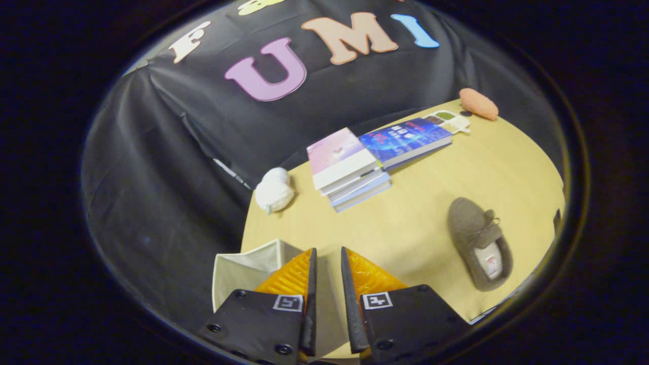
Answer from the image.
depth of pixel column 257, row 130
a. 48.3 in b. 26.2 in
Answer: b.
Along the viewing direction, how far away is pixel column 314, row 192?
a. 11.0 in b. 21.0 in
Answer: b.
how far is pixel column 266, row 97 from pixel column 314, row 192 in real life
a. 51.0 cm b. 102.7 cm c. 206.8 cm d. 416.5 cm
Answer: a.
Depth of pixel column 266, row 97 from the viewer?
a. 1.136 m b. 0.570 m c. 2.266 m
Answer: b.
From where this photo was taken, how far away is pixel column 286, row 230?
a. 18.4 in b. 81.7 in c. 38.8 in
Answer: a.
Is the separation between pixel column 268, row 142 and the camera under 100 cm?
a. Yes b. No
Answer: a.
